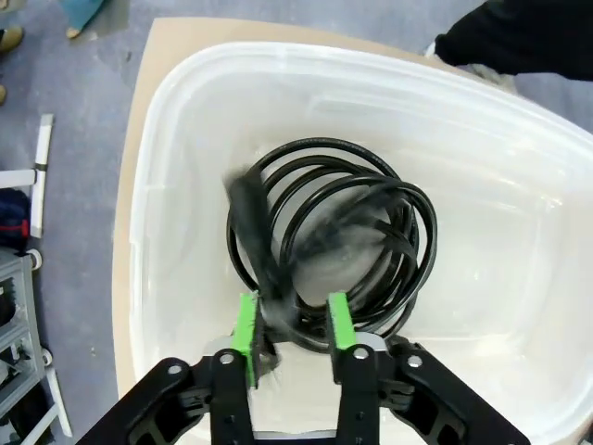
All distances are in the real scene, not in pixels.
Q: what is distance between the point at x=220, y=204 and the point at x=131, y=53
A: 1.150 m
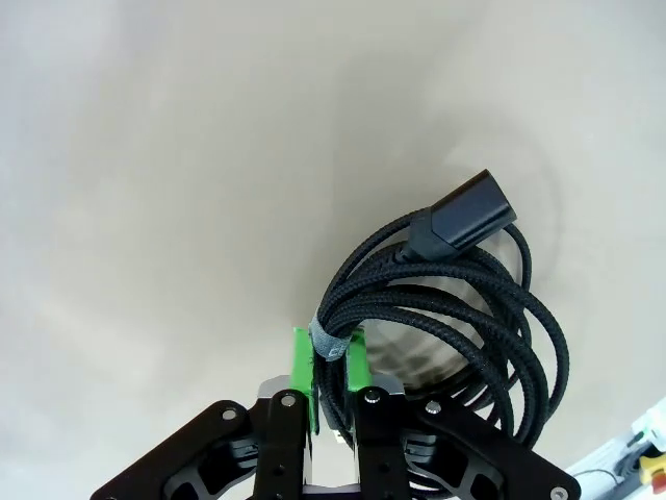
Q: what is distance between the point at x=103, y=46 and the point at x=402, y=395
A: 0.168 m
